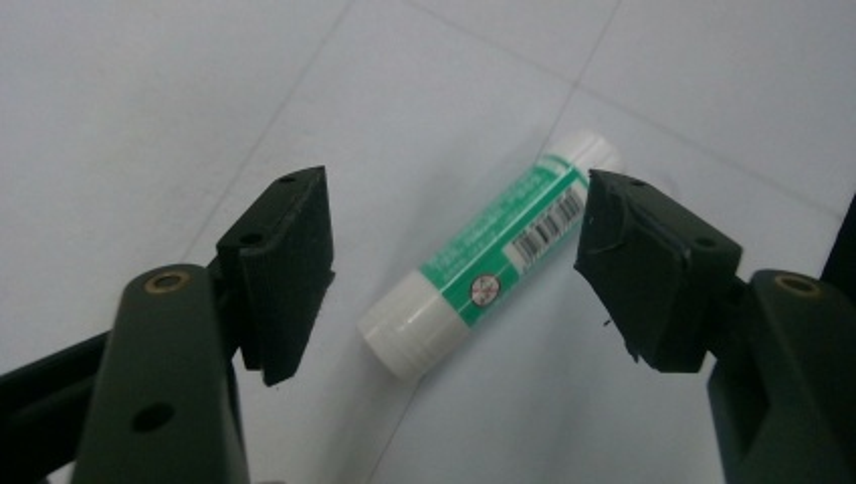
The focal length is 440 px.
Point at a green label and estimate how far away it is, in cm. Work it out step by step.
Location: (477, 267)
Edge pixels: (445, 296), (580, 175)
Apparent span = √((580 - 445)² + (296 - 175)²) = 181 px
Actual span ≈ 5.6 cm
Distance from the camera = focal length · actual span / apparent span = 440 · 5.6 / 181 = 13.6 cm
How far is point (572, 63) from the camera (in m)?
0.167
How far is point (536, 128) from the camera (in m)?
0.163
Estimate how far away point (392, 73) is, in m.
0.166
